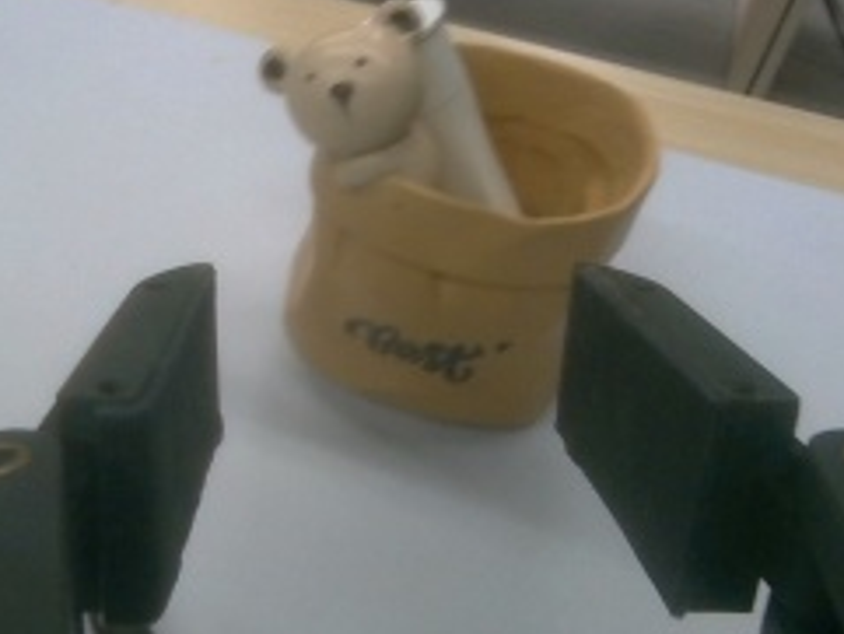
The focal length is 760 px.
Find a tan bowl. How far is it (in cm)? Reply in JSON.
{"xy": [425, 309], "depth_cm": 17.4}
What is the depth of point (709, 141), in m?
0.342
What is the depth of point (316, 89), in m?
0.148
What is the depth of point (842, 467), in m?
0.066
